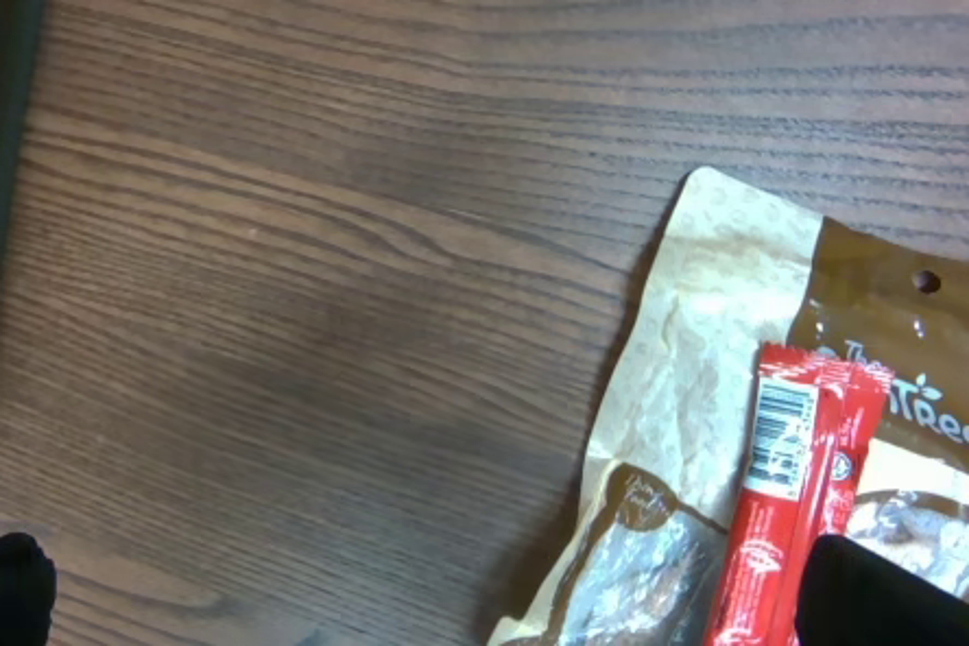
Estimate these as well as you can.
If horizontal pixel positions are counted from the image's right edge, is the red stick pack near (819, 396)'s value smaller or larger than the gripper's?
Smaller.
If a pan meant to centre the red stick pack near (819, 396) went the wrong way, which edge of the view would the red stick pack near (819, 396) drift toward, right or left?
Right.
